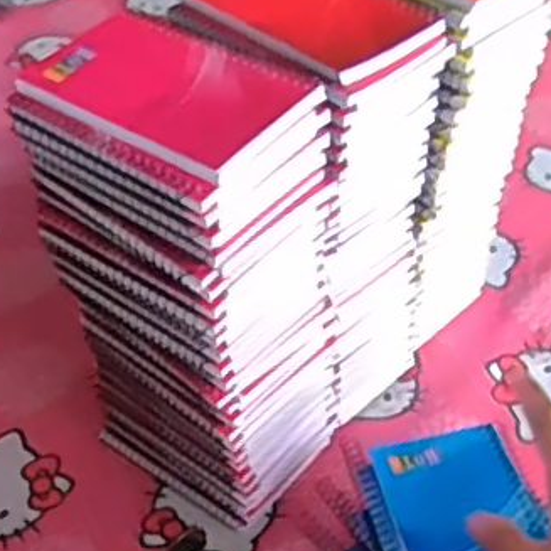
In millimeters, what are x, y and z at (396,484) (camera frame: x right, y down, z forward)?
(72, 123, 566)

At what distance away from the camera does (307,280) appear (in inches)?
21.62

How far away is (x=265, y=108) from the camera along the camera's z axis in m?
0.455

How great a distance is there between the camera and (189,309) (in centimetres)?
49.1

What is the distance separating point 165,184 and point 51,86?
3.49 inches

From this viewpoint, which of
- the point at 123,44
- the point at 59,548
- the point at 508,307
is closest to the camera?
the point at 123,44

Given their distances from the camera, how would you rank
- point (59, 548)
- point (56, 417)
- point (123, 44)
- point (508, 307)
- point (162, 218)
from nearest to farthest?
point (162, 218)
point (123, 44)
point (59, 548)
point (56, 417)
point (508, 307)

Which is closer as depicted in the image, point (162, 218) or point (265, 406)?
point (162, 218)

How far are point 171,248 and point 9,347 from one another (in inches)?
12.79

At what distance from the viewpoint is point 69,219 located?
0.525m

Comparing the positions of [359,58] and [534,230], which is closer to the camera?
[359,58]

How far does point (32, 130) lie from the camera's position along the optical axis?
1.618 ft

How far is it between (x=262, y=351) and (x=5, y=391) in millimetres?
269

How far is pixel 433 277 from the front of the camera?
0.691 meters

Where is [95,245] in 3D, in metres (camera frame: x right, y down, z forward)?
(-0.095, -0.016, 0.521)

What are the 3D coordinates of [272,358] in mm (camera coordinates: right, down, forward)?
(-2, 46, 545)

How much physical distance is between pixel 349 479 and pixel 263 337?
122 mm

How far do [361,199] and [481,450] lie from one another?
16.9 centimetres

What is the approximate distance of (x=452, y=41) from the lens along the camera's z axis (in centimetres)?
53.5

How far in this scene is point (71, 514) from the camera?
0.640 meters

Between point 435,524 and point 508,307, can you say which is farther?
point 508,307

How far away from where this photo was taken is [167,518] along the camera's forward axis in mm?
634

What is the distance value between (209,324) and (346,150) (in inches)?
4.52
